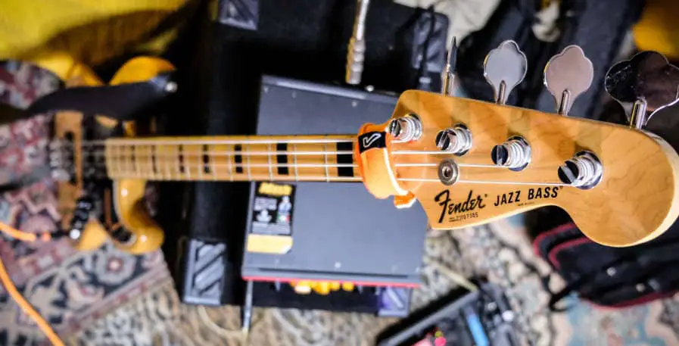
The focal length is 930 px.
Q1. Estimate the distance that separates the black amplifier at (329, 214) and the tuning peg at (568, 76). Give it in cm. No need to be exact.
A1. Approximately 35 centimeters.

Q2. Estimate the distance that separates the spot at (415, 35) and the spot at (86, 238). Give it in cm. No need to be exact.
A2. Approximately 43 centimeters.

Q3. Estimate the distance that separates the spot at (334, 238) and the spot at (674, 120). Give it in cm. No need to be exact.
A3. Approximately 35 centimeters.

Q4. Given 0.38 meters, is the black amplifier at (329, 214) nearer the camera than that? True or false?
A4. False.

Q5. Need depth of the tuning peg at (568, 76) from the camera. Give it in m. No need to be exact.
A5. Roughly 0.64 meters from the viewpoint.

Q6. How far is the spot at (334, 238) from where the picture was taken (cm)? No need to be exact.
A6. Maybe 94 centimeters.

